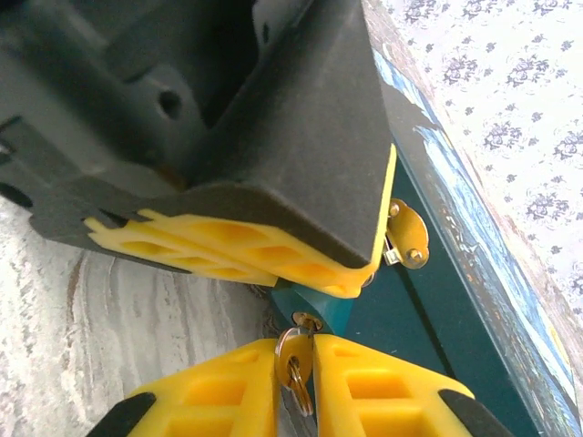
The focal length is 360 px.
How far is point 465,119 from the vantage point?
0.531 meters

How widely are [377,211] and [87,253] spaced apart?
115 millimetres

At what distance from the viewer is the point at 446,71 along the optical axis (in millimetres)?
534

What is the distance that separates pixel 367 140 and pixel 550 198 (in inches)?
21.33

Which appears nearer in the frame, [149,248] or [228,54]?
[228,54]

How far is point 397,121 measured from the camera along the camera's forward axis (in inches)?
5.37

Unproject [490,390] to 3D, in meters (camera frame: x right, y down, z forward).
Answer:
(0.056, 0.048, 0.099)

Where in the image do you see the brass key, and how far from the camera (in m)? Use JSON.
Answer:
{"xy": [293, 352], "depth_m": 0.089}

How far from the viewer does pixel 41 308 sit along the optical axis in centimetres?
11.7

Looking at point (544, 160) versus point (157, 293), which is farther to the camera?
point (544, 160)

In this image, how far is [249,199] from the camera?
4.1 cm

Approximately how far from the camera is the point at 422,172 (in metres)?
0.126

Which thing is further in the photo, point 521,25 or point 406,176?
point 521,25

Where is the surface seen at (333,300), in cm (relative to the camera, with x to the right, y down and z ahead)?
(1.1, 2.2, 9.4)

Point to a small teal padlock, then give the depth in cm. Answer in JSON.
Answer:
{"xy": [314, 306], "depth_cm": 8.9}

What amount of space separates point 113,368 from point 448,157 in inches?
7.01

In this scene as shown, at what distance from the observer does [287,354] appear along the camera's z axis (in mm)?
87

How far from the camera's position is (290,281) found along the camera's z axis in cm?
8.9

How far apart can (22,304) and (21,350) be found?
0.048 feet
